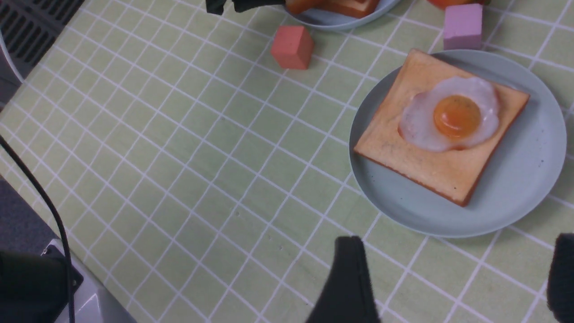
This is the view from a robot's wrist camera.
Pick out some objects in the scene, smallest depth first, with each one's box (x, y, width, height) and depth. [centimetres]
1. fried egg: [399, 77, 100, 75]; 35.9 cm
2. gray plate: [349, 50, 217, 188]; 36.0 cm
3. toast slice: [354, 49, 176, 157]; 36.2 cm
4. pink block: [444, 4, 39, 46]; 39.2 cm
5. red block: [271, 26, 43, 44]; 46.5 cm
6. gray plate: [286, 0, 114, 31]; 50.3 cm

